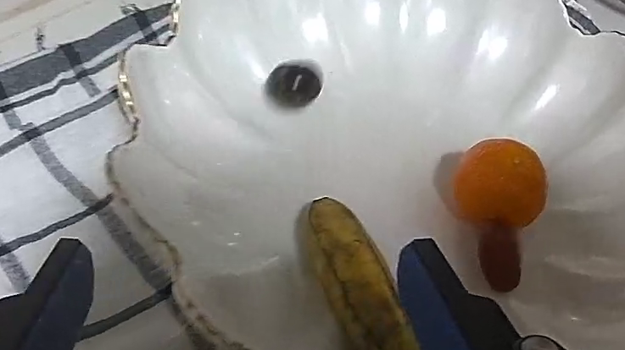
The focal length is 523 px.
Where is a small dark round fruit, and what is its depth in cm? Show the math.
Pixel: (294, 84)
Opposite edges: (265, 85), (322, 85)
Span in pixels = 322 - 265 = 57 px
Physical span ≈ 3.4 cm
Distance from the camera = focal length · physical span / span in pixels = 523 · 3.4 / 57 = 31.2 cm
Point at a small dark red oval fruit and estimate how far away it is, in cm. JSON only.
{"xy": [499, 260], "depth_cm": 20.7}
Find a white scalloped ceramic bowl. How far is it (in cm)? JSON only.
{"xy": [421, 45], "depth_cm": 31.4}
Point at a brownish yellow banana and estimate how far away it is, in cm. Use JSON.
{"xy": [366, 290], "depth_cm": 17.3}
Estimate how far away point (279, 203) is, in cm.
24.5
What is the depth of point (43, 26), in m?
0.368
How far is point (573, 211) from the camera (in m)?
0.232
